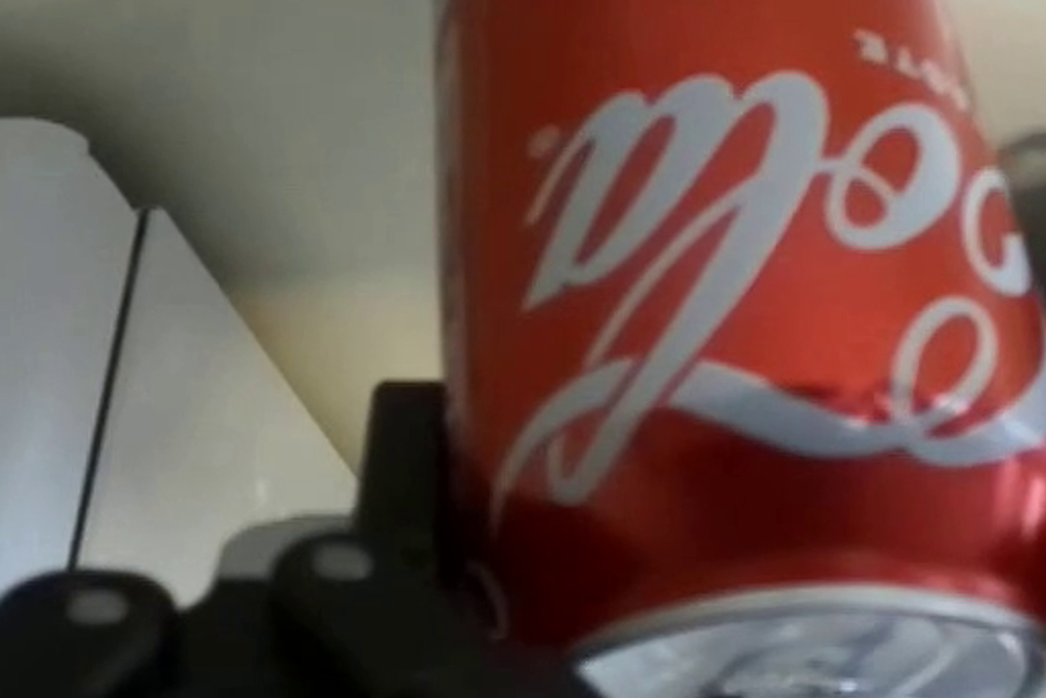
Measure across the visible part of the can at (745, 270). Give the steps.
Actual span ~ 5.8 cm
Endpoints: (442, 290), (1027, 253)
Span in pixels = sqrt((1027 - 442)**2 + (290 - 253)**2) = 586 px
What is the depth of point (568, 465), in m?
0.13
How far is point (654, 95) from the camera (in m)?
0.15
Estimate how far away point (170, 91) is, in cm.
24.4
